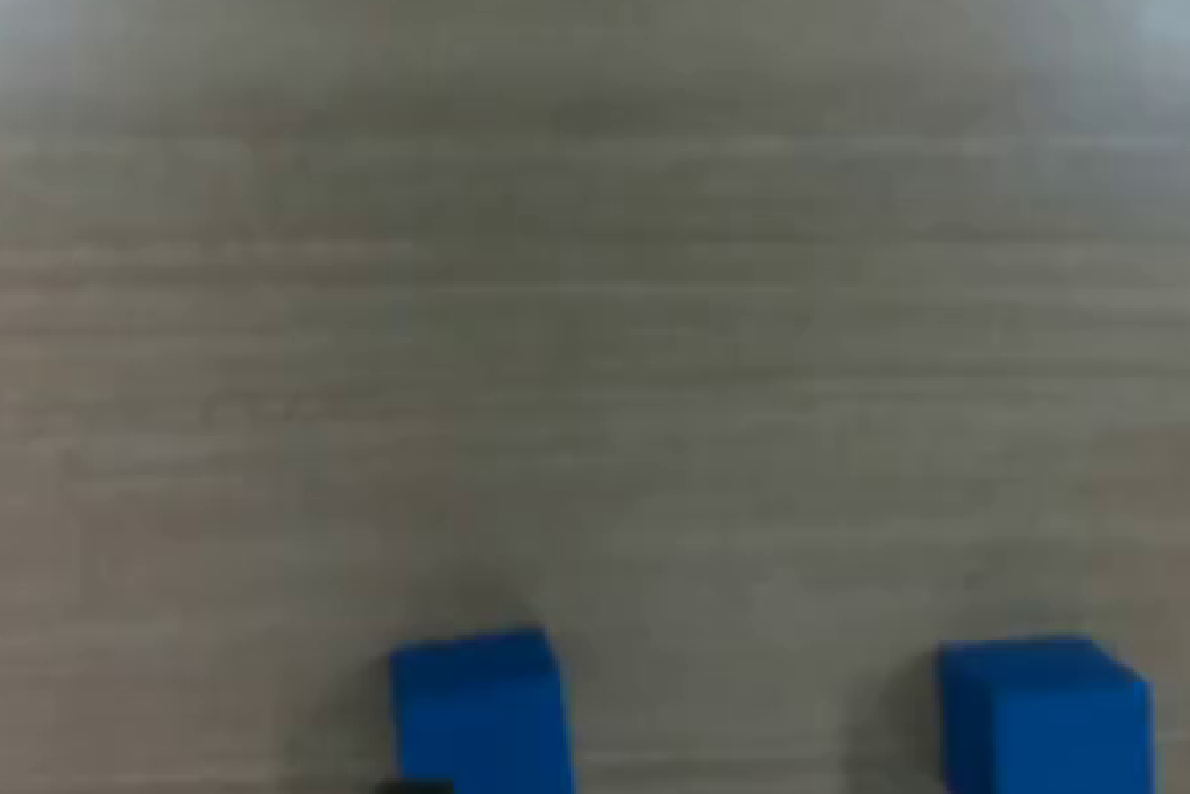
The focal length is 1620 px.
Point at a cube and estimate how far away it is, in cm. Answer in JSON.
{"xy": [1045, 715], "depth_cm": 25.2}
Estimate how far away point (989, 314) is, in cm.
27.4
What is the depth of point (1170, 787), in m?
0.28
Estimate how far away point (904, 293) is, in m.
0.27
